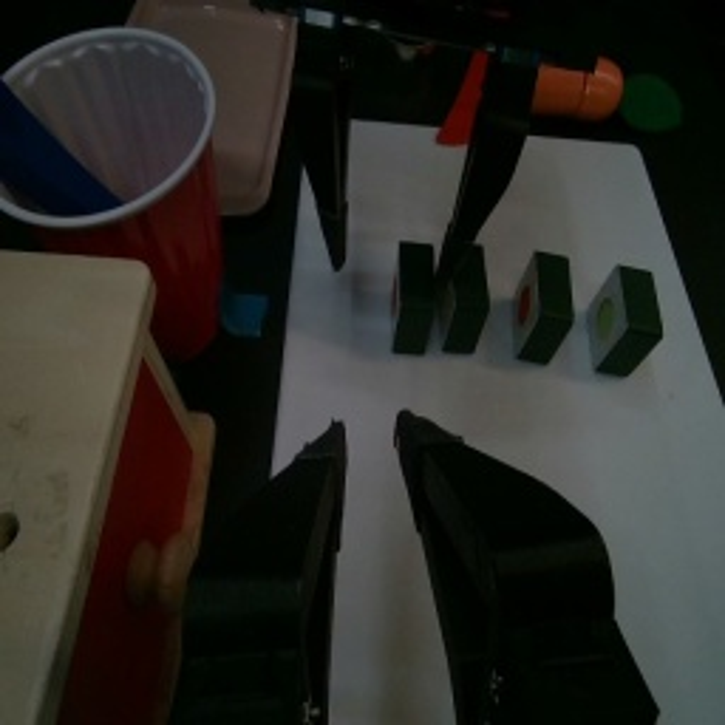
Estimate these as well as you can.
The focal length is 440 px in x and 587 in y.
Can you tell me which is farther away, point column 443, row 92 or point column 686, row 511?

point column 443, row 92

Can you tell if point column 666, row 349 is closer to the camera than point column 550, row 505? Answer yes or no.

no

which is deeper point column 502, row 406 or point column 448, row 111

point column 448, row 111

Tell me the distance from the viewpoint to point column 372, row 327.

10.7 inches

